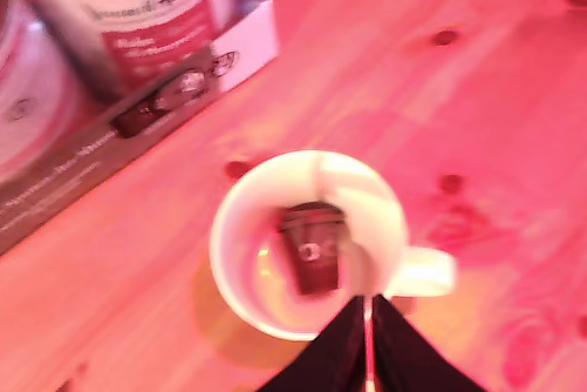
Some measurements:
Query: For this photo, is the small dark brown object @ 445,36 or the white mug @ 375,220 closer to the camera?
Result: the white mug
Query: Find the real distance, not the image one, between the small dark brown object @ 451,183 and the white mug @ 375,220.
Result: 0.092 meters
